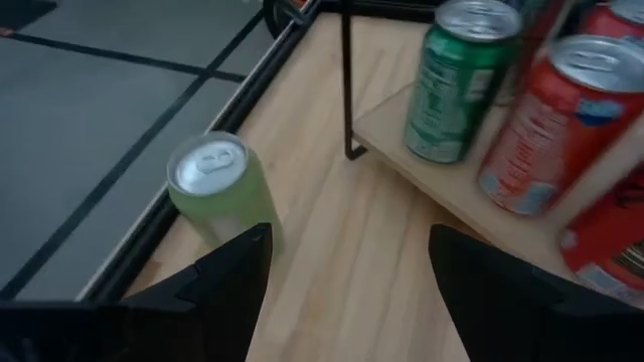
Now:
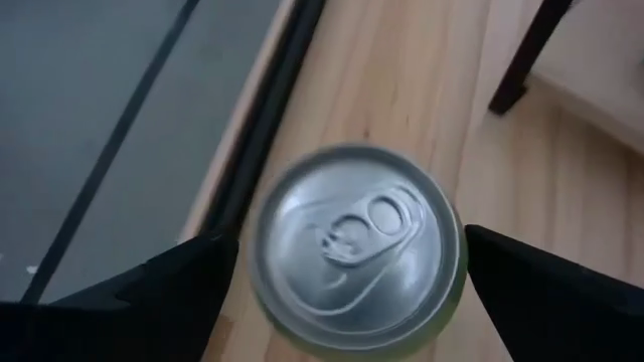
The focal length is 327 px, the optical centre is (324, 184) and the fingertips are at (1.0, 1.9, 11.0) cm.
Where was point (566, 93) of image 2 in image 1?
[372, 145]
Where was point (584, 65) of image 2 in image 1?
[377, 132]
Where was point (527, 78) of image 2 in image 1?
[356, 138]
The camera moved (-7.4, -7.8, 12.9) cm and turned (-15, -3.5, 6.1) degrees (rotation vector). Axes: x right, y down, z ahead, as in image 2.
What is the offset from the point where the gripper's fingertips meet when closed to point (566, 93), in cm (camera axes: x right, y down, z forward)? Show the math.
In image 1: (372, 145)
Lens distortion: small
Corrected for the turn = (372, 145) rotated by (15, 3.5, -6.1) degrees = (387, 46)
Parallax in x = 387 - 566 = -179 px
Pixels from centre = 387 - 324 = 63 px
Depth = (focal length * move right - pixels from centre * move ahead) / parallax = (327 * (-7.4) - 63 * 12.9) / (-179) = (-2419.8 - 812.7) / (-179) = -3232.5 / (-179) = 18.1 cm
Right of the camera ~ 13.6 cm
Down from the camera ~ -5.1 cm
From the fingertips = (right, down, depth) - fingertips = (13.6, -5.1, 18.1) - (1.0, 1.9, 11.0) = (12.6, -7.0, 7.1) cm
Between the fingers? no
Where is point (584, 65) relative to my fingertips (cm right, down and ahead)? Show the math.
In image 1: (377, 132)
Lens distortion: small
Corrected for the turn = (377, 132) rotated by (15, 3.5, -6.1) degrees = (392, 30)
Parallax in x = 392 - 584 = -192 px
Pixels from centre = 392 - 324 = 68 px
Depth = (focal length * move right - pixels from centre * move ahead) / parallax = (327 * (-7.4) - 68 * 12.9) / (-192) = (-2419.8 - 877.2) / (-192) = -3297 / (-192) = 17.2 cm
Right of the camera ~ 13.9 cm
Down from the camera ~ -6.3 cm
From the fingertips = (right, down, depth) - fingertips = (13.9, -6.3, 17.2) - (1.0, 1.9, 11.0) = (12.9, -8.2, 6.2) cm
Between the fingers? no
